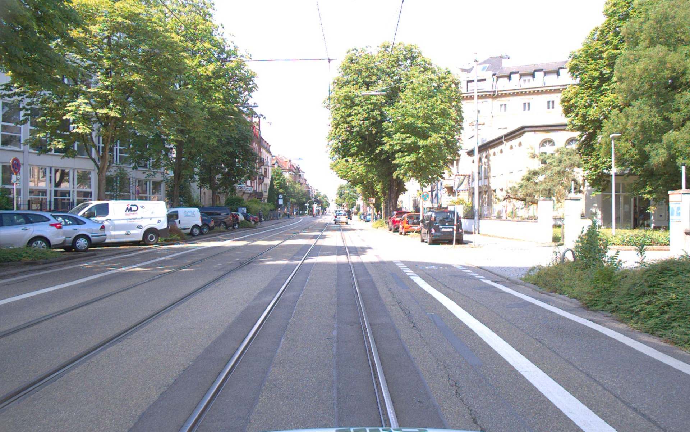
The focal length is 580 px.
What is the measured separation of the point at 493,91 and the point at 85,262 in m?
65.6

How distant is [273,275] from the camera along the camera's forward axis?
13503mm

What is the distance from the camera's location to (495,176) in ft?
184

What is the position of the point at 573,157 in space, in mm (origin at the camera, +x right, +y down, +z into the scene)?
(15016, -3491, 39053)

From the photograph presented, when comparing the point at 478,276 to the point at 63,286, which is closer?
the point at 63,286

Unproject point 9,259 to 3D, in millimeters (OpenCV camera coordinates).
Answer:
(-9623, 1272, 16370)

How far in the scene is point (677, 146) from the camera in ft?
82.4

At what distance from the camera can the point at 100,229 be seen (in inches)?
903

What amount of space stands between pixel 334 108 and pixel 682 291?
43.2 meters

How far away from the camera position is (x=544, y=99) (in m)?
72.8

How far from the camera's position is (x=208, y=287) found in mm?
11572

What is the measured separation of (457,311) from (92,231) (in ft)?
58.9

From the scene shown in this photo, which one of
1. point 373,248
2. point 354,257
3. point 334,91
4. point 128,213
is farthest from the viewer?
point 334,91

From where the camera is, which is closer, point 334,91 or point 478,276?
point 478,276

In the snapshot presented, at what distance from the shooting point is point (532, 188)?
40.7 metres

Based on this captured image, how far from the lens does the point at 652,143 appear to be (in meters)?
28.2

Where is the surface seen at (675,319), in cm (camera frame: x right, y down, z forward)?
(435, 137, 777)

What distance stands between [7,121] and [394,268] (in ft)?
104

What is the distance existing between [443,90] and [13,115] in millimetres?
34554

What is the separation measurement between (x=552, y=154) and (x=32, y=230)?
34.0 metres

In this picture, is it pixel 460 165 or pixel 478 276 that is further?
pixel 460 165

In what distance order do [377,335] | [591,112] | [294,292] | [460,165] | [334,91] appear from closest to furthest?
1. [377,335]
2. [294,292]
3. [591,112]
4. [334,91]
5. [460,165]

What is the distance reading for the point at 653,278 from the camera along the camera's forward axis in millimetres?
9014
